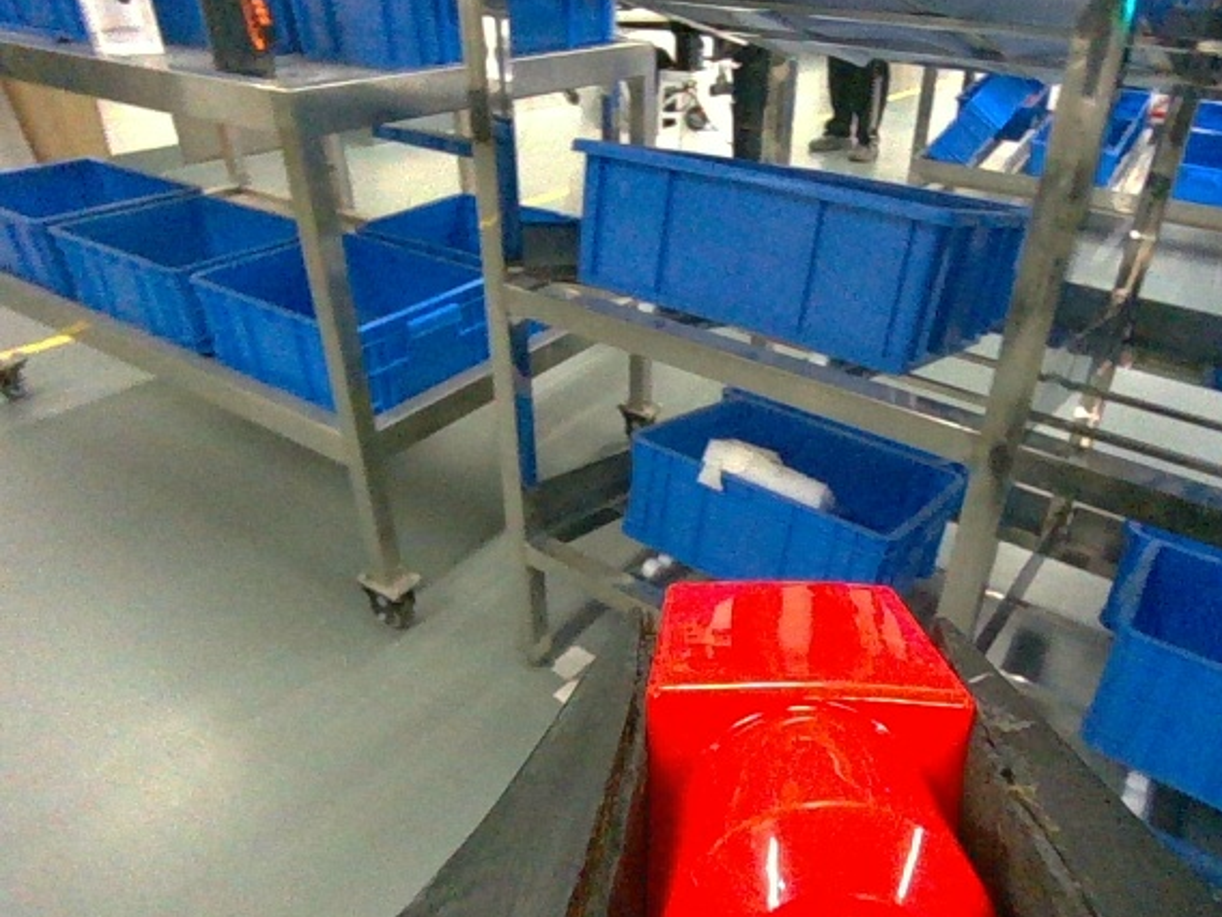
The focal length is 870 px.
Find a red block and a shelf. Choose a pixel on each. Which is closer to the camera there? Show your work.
Red block: pixel (807, 786), depth ≈ 6.9 cm
Shelf: pixel (1033, 289), depth ≈ 73.9 cm
Compare the depths: 6.9 < 73.9
Closer to the camera: red block
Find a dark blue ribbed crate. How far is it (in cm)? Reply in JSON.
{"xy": [786, 246], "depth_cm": 93.1}
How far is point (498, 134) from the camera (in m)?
1.016
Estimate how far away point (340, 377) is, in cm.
126.9
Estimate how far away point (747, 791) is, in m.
0.070
